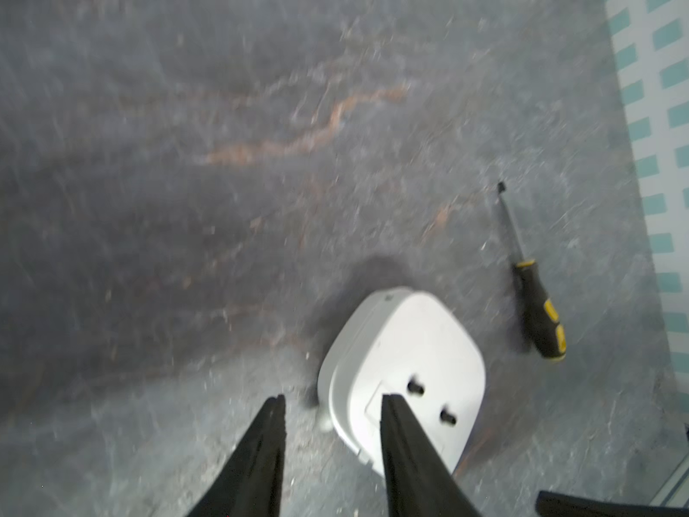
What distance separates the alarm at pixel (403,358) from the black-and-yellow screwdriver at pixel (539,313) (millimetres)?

173 mm

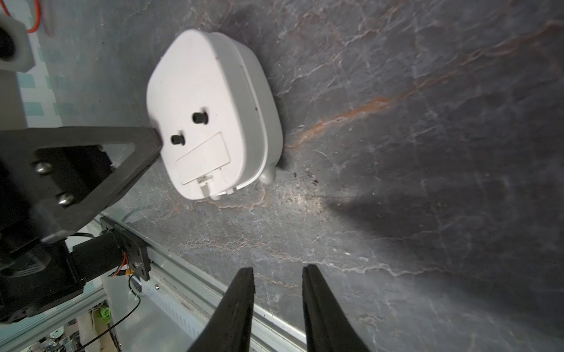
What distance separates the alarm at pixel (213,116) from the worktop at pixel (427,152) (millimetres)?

114 mm

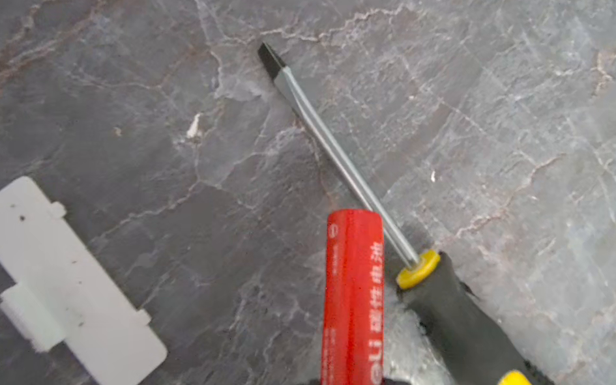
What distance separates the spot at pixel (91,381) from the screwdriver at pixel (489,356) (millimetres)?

105 mm

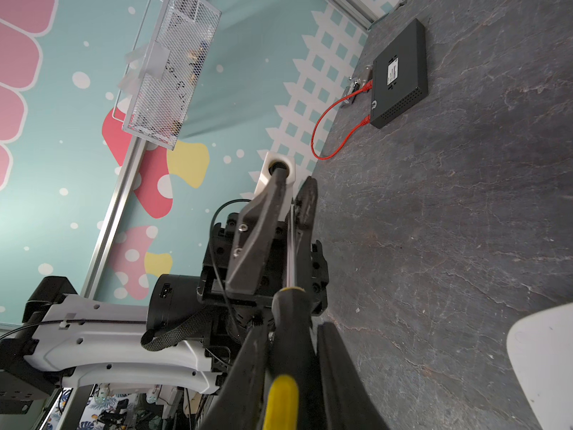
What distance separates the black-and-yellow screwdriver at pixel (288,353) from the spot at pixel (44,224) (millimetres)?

720 mm

